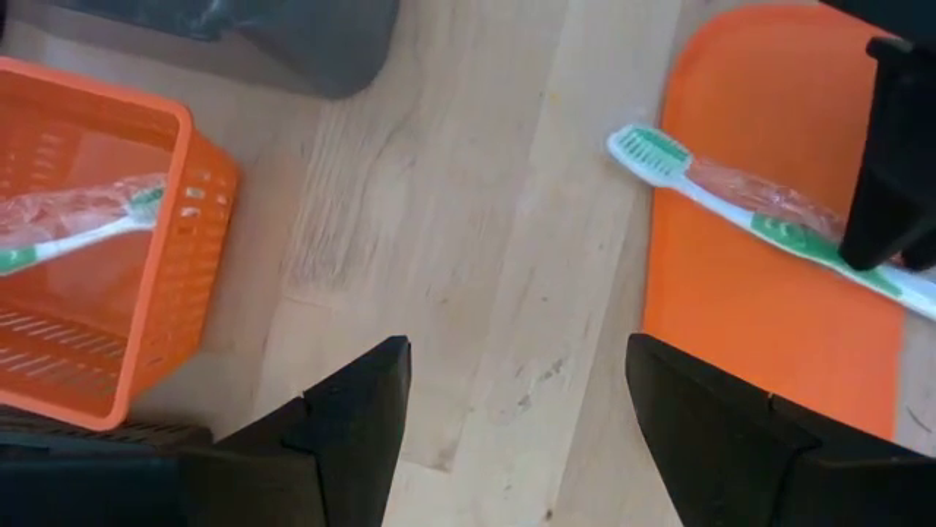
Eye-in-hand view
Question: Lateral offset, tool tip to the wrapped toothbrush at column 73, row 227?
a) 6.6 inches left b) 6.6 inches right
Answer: a)

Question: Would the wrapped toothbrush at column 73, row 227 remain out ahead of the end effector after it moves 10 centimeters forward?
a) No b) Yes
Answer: a)

